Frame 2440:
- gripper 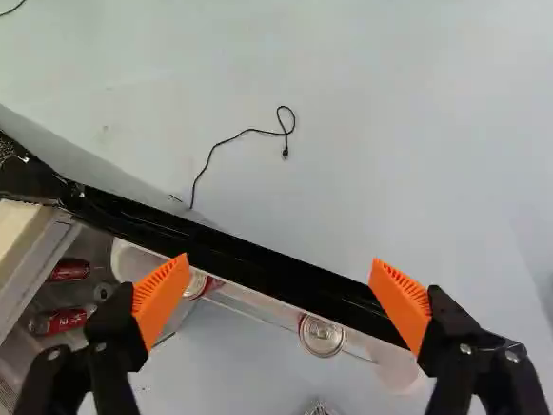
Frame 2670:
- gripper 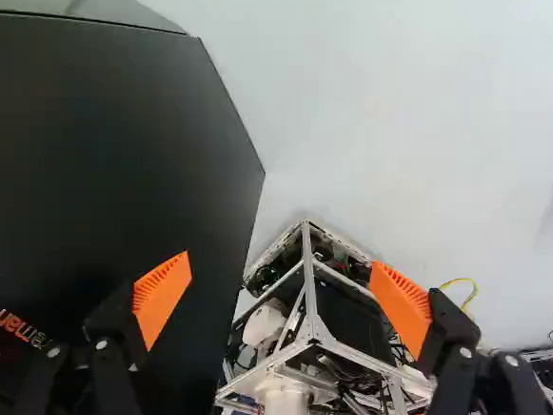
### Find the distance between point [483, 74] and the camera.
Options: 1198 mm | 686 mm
686 mm

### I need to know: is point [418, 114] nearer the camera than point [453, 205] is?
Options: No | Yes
Yes

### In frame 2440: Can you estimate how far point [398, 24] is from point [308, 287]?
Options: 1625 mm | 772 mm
1625 mm

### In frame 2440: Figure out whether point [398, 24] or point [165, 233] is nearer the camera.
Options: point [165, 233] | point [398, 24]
point [165, 233]

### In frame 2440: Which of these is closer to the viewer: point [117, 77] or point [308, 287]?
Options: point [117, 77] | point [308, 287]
point [308, 287]

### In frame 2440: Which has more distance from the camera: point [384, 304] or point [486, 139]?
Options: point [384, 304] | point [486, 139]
point [486, 139]

